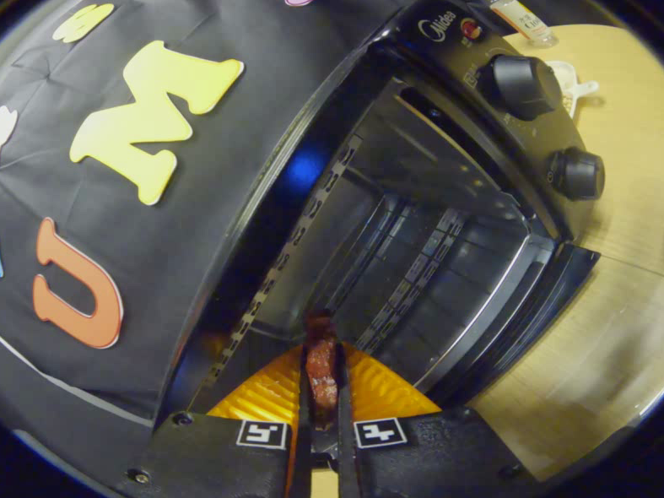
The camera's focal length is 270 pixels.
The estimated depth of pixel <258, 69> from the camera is 41.5 centimeters.
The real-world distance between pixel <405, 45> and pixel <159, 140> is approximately 53.1 centimeters.
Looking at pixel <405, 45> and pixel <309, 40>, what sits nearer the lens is pixel <405, 45>.
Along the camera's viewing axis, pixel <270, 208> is 8.2 centimeters out.
